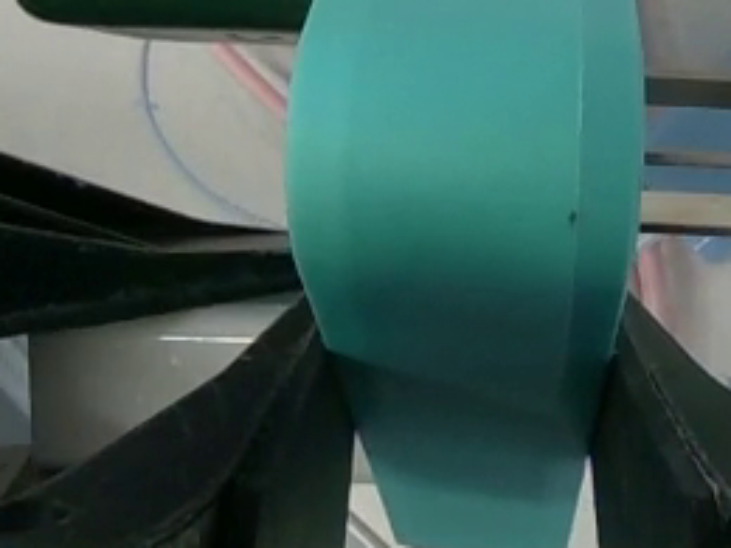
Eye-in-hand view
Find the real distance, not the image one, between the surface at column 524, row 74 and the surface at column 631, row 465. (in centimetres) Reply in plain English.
It comes to 4.0 cm.
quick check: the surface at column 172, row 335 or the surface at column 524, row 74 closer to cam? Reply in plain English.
The surface at column 524, row 74 is the nearer one.
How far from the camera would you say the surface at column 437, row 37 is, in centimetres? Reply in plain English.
I'd say 10.6 cm.
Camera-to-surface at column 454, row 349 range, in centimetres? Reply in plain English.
Estimated at 12.1 cm.
